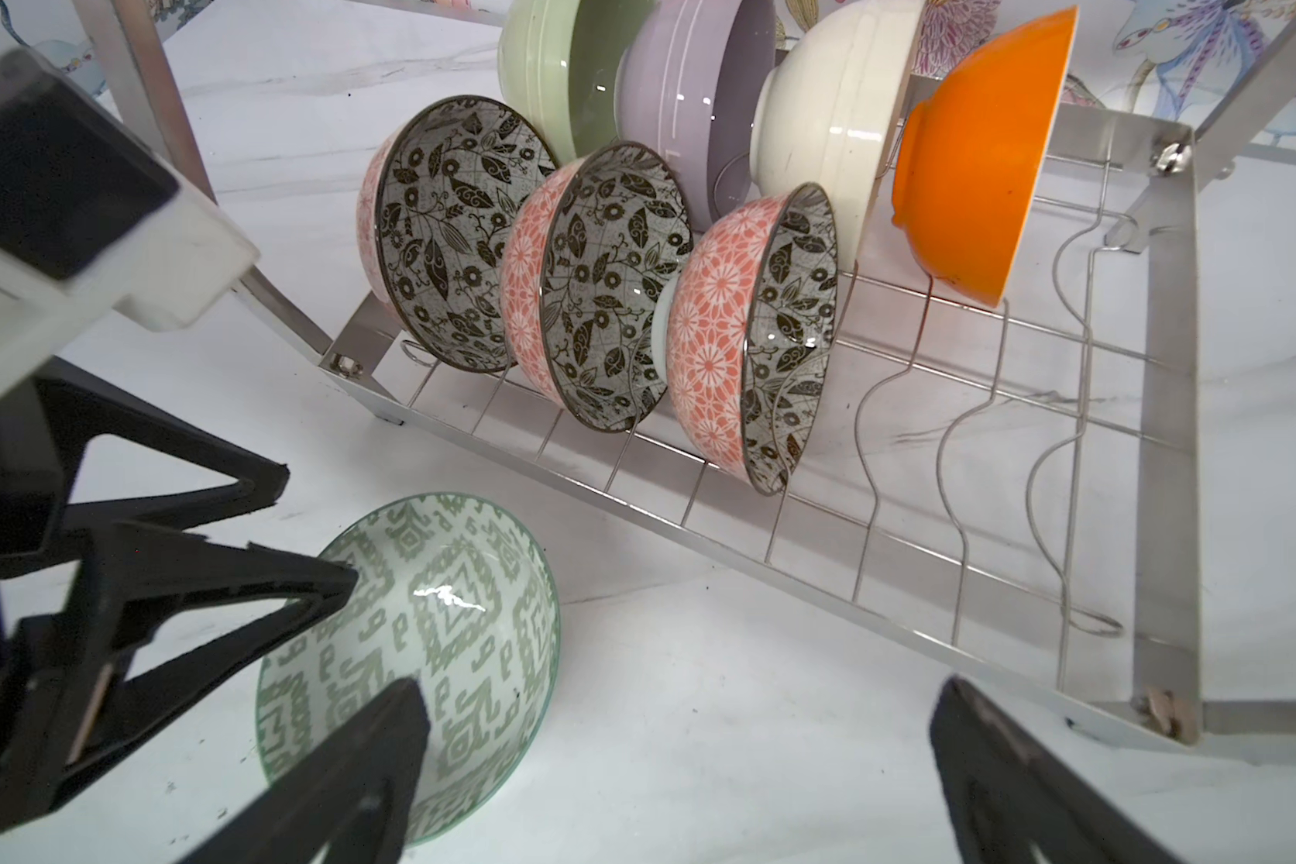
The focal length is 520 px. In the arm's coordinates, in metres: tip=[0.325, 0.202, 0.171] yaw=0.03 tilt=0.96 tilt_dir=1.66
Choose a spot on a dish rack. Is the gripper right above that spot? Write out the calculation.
Dish rack: pixel (1170, 372)
Where the gripper would land: (699, 706)
Offset right in the picture ≈ 0.209 m
Offset up in the picture ≈ 0.118 m
Picture right, in the arm's axes = (cos(yaw), sin(yaw)) = (cos(0.03), sin(0.03)) = (1.000, 0.030)
Picture up, in the arm's axes = (-sin(yaw), cos(yaw)) = (-0.030, 1.000)
Move = offset right * picture right + offset up * picture up = 0.209 * (1.000, 0.030) + 0.118 * (-0.030, 1.000) = (0.205, 0.124) m
Target = tip + move = (0.325, 0.202) + (0.205, 0.124) = (0.530, 0.326) m
Length of the move = sqrt(0.205^2 + 0.124^2) = 0.240 m
Lined up (within 0.02 m)? 0.240 >= 0.02, so no
